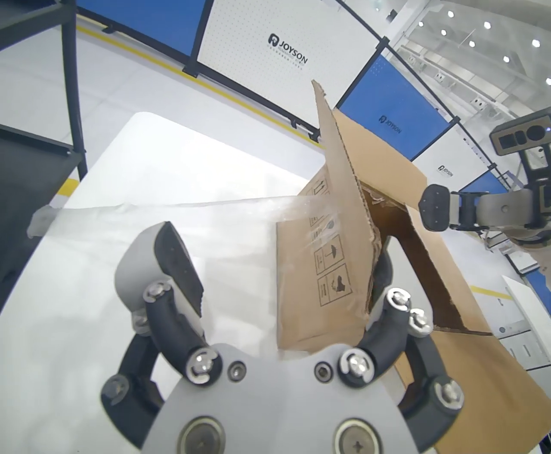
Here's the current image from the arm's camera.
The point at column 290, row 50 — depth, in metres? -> Depth: 1.8m.
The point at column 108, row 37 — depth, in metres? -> Depth: 1.6m.
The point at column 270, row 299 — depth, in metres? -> Depth: 0.3m.
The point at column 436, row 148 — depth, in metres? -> Depth: 2.7m.
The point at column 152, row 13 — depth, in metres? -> Depth: 1.5m.
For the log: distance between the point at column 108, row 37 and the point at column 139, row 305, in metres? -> approx 2.7m
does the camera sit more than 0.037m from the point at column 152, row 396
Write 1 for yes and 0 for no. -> 1
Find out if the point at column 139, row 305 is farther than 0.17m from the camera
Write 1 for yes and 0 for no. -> 0
